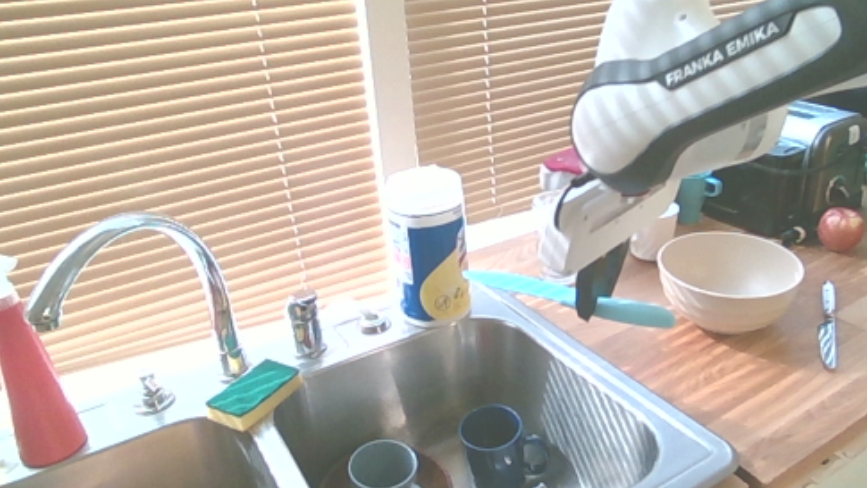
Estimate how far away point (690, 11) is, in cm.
56.7
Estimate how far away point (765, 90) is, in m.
0.417
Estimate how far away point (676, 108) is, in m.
0.466
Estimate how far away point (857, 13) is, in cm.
37.3
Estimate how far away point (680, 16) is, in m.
0.567
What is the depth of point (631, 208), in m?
0.703
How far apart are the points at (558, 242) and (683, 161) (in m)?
0.170
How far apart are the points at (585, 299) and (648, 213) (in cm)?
11.2
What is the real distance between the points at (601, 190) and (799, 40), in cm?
27.5
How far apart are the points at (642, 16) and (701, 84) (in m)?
0.150
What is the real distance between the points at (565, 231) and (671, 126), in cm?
18.5
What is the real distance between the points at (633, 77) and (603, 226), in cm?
21.3
